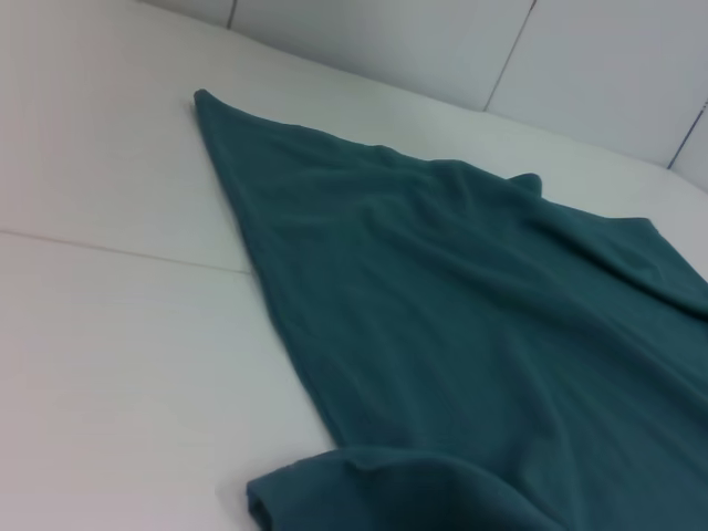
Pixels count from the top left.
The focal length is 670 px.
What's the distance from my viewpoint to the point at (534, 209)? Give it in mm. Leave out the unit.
602
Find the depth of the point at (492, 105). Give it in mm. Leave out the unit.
1011
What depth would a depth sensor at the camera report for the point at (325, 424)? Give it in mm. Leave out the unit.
285
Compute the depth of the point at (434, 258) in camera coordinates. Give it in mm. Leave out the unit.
462
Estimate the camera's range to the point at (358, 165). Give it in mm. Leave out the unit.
577
